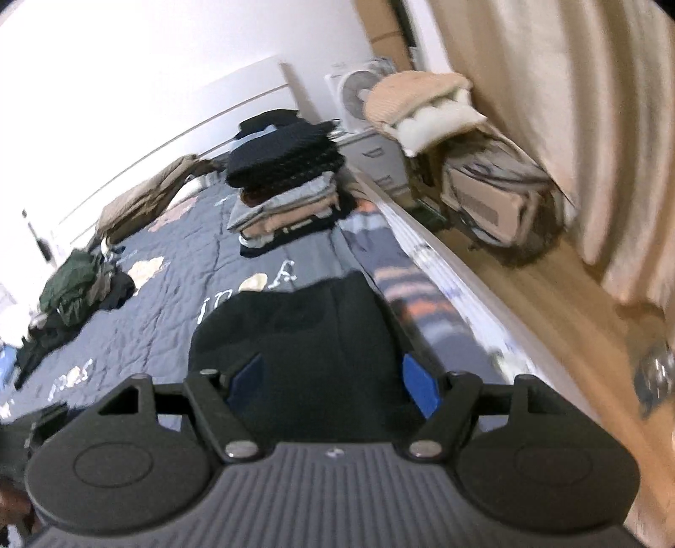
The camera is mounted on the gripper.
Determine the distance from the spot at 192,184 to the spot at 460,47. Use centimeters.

126.8

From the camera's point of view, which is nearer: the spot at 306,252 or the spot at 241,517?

spot at 241,517

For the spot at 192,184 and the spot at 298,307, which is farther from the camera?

spot at 192,184

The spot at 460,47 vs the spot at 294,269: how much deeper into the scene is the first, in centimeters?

31.9

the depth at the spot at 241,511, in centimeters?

3.7

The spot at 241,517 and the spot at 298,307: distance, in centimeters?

29.4

